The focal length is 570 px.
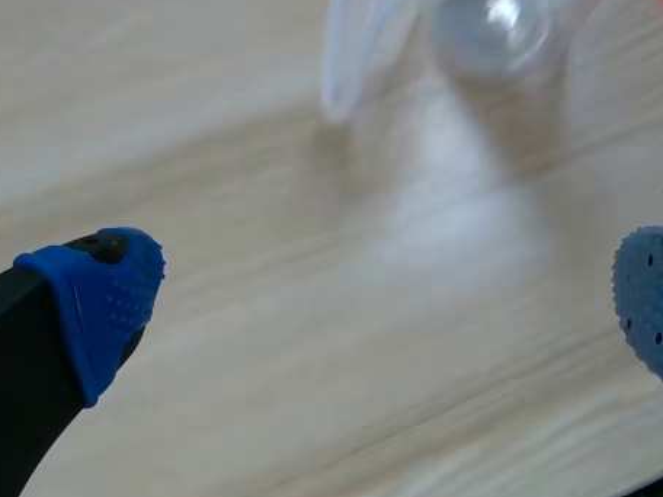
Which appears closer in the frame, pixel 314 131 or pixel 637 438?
pixel 637 438

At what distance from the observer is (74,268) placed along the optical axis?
8.8 centimetres

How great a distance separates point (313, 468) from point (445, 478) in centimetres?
4.8

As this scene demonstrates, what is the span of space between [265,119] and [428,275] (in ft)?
0.337

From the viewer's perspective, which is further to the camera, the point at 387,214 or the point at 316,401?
the point at 387,214

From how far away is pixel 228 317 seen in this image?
0.766 feet

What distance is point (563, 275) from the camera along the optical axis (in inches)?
9.12

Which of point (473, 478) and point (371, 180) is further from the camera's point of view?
point (371, 180)

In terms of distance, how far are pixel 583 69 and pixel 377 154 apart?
0.107 metres

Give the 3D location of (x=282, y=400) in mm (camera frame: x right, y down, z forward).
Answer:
(-19, 58, 222)

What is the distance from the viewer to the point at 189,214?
0.249 m

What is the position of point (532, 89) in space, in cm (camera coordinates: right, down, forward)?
(9.3, -7.4, 25.9)

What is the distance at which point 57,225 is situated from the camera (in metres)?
0.251

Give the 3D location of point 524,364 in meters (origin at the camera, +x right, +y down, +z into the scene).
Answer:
(0.075, 0.045, 0.221)

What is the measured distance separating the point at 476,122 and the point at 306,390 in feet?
0.454

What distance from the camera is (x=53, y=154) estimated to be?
26.2 centimetres

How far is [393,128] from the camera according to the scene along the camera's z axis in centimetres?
25.7

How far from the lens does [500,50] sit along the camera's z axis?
0.267 metres

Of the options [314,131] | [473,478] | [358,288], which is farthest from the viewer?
[314,131]

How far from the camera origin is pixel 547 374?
22.0 centimetres

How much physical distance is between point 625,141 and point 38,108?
272mm

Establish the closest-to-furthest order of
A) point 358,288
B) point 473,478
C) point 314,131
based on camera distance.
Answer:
point 473,478
point 358,288
point 314,131

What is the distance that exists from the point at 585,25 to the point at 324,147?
0.141 metres
